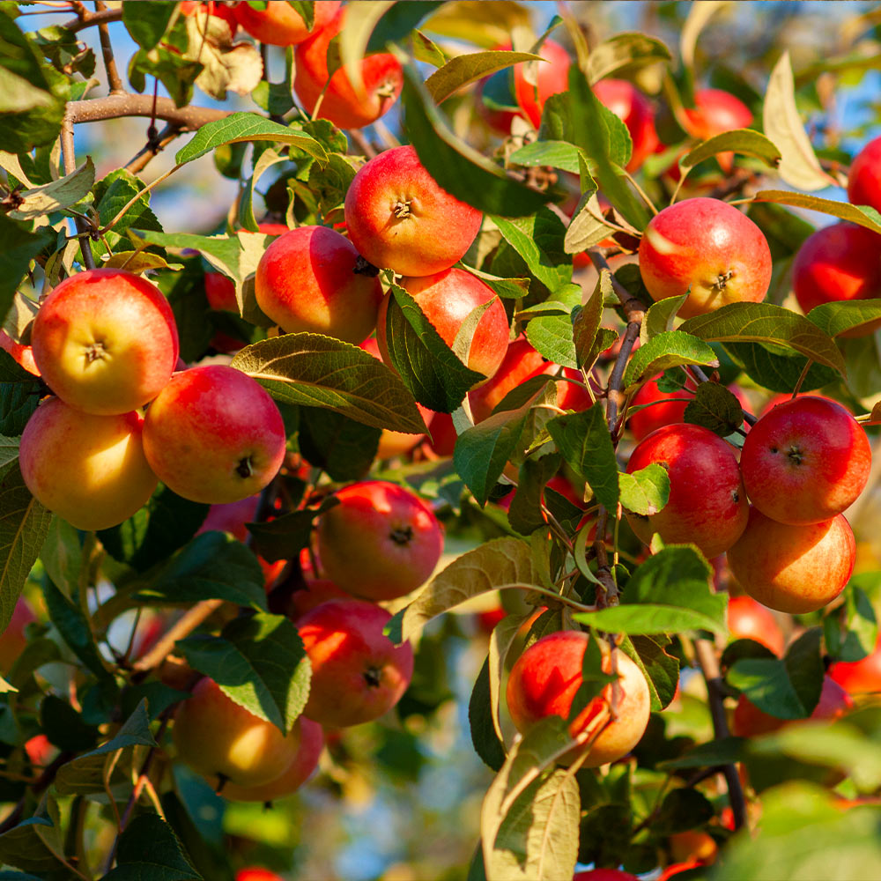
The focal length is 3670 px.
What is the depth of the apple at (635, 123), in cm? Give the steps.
Edge pixels: (602, 79), (640, 167)
Actual span ≈ 4.6 cm
Apparent span = √((640 − 602)² + (167 − 79)²) = 96 px
Distance from the camera = focal length × actual span / apparent span = 3670 × 4.6 / 96 = 175.9 cm
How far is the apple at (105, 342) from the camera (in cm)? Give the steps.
Edge pixels: (31, 342), (178, 342)
Actual span ≈ 5.2 cm
Apparent span = 178 − 31 = 147 px
Distance from the camera = focal length × actual span / apparent span = 3670 × 5.2 / 147 = 129.8 cm
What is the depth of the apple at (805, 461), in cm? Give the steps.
Edge pixels: (739, 460), (872, 460)
Actual span ≈ 4.8 cm
Apparent span = 872 − 739 = 133 px
Distance from the camera = focal length × actual span / apparent span = 3670 × 4.8 / 133 = 132.5 cm
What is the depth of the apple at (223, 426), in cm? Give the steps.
Edge pixels: (142, 434), (285, 434)
Actual span ≈ 5.1 cm
Apparent span = 285 − 142 = 143 px
Distance from the camera = focal length × actual span / apparent span = 3670 × 5.1 / 143 = 130.9 cm
